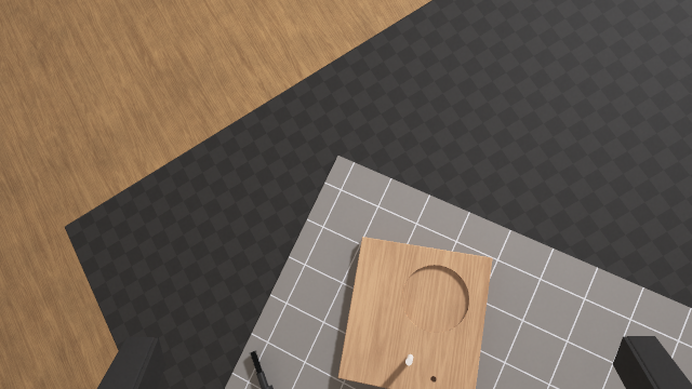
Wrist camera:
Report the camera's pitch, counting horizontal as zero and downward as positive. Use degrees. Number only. 76
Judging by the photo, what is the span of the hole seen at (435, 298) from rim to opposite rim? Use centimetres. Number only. 4.8
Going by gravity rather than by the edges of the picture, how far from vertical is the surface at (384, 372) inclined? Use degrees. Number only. 90
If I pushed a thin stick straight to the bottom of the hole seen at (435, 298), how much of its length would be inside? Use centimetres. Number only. 0.3
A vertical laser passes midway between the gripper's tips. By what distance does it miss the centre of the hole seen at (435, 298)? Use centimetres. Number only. 2.0
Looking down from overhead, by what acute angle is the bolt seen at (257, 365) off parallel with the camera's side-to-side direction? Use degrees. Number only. 68
